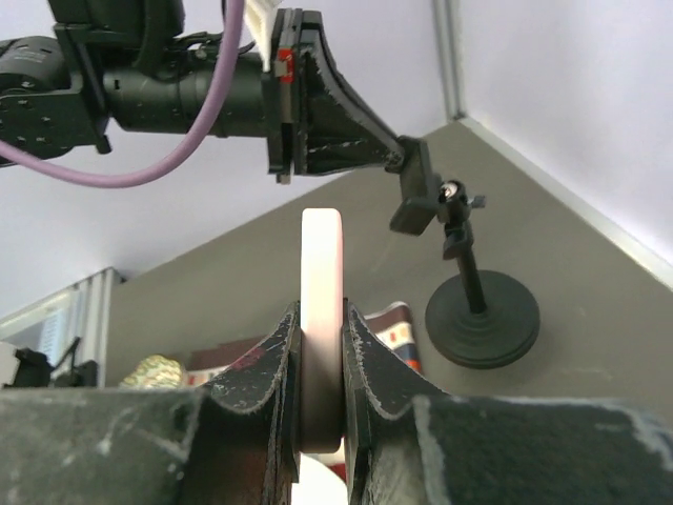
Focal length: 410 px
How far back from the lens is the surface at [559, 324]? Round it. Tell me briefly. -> It's roughly 46 centimeters from the lens.
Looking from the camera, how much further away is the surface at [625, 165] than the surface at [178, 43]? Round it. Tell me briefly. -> Depth difference is 22 centimeters.
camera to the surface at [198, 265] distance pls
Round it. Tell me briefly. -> Looks like 72 centimeters.
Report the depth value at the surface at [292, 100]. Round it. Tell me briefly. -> Its depth is about 26 centimeters.
